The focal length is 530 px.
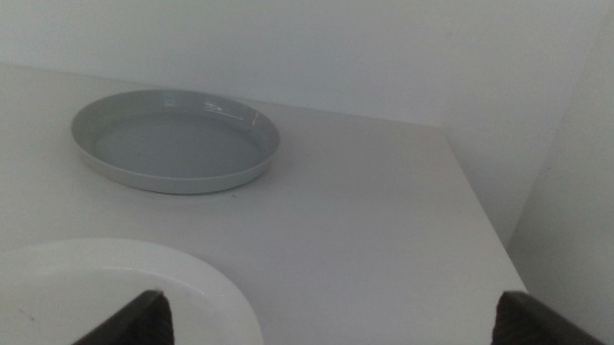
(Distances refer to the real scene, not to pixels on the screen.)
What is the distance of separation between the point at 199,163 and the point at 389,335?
0.24 meters

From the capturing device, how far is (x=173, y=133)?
1.736ft

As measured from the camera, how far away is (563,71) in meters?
0.63

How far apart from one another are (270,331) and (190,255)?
7.4 centimetres

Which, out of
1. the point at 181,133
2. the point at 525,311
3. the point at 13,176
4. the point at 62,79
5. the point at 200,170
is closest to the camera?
the point at 525,311

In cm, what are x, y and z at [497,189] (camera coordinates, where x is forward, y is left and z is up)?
(70.7, -25.5, -2.3)

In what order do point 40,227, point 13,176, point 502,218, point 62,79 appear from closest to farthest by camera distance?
point 40,227, point 13,176, point 62,79, point 502,218

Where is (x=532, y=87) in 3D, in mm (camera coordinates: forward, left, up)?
(635, -270, 101)

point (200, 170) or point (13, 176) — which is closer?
point (13, 176)

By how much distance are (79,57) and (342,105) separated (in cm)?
31.0

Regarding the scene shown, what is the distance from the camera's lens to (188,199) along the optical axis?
0.43 m

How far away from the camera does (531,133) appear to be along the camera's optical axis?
2.180ft

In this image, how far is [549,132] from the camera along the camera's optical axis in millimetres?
663

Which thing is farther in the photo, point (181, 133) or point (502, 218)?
point (502, 218)

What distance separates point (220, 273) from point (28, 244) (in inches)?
5.23

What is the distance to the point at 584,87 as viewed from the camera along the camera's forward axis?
62.0 cm

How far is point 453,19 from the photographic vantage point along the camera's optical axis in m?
0.59

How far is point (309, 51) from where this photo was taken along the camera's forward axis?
612 mm

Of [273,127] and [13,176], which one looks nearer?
[13,176]

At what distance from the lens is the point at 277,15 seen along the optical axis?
1.941 ft

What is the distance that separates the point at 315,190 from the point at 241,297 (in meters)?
0.17

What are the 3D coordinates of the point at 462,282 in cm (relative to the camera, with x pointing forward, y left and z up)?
(39.9, -11.8, -8.4)

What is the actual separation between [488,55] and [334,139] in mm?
207
